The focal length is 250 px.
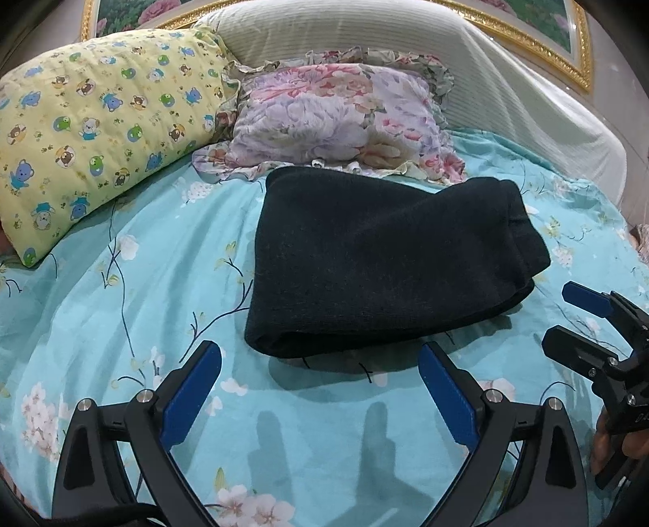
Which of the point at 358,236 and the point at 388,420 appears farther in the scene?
the point at 358,236

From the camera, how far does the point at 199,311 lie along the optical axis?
0.182 m

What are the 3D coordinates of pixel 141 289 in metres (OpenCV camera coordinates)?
(-0.163, 0.015, 0.188)

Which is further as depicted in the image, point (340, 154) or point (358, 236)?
point (340, 154)

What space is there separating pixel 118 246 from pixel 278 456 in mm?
263

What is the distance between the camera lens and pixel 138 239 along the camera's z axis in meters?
0.235

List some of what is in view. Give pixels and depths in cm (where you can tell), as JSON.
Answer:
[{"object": "floral pillow", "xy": [336, 118], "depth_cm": 34.0}, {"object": "yellow bear-print pillow", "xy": [93, 134]}, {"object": "turquoise floral bedsheet", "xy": [121, 292], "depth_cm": 18.4}, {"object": "black pants", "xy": [381, 264], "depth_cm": 14.9}]

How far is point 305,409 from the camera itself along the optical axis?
133 mm

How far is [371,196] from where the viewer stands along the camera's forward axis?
0.602 feet

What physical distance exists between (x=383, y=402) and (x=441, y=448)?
50 mm

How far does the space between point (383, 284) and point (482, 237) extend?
0.095m

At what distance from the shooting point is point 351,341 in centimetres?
15.5

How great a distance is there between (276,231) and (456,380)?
0.428 feet

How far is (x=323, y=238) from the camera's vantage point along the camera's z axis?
0.530 feet

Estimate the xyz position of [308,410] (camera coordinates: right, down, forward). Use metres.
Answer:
(-0.006, 0.082, 0.133)

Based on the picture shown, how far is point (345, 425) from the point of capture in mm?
126

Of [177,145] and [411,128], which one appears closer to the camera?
[177,145]

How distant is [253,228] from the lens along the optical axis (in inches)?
10.28
